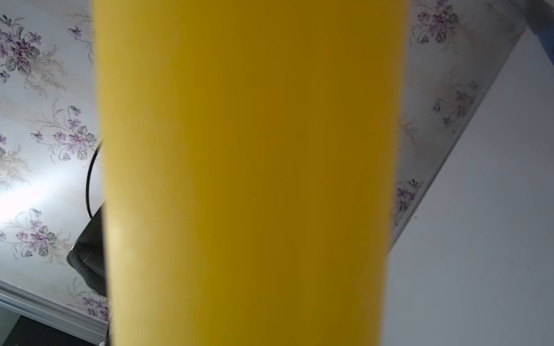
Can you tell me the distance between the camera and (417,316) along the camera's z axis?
0.55m

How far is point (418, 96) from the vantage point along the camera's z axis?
70.6 centimetres

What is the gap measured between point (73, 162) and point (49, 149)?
0.05m

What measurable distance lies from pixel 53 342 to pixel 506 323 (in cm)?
96.7

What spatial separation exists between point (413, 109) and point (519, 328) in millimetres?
425

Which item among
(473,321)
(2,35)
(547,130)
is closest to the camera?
(473,321)

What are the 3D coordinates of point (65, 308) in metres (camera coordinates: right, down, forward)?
(-0.504, 0.301, 0.673)

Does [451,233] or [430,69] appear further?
[430,69]

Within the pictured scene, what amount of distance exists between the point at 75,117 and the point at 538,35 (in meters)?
0.82

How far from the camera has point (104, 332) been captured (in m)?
0.69

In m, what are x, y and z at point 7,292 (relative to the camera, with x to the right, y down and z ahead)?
(-0.614, 0.253, 0.625)

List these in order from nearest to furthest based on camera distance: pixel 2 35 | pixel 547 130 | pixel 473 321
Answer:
pixel 473 321, pixel 547 130, pixel 2 35

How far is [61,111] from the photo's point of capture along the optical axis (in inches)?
22.98

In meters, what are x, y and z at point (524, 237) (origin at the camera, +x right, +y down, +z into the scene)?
(0.327, 0.081, 0.458)

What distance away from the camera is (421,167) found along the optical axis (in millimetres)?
741

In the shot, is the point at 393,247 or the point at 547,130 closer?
the point at 547,130

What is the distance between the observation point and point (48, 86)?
1.865 feet

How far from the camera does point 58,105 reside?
579mm

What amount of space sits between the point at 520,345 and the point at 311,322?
46.5 cm

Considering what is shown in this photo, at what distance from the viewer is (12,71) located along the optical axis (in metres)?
0.55

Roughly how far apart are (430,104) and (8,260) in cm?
99.9

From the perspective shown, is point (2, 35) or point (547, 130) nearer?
point (547, 130)

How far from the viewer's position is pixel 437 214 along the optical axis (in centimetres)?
60.4
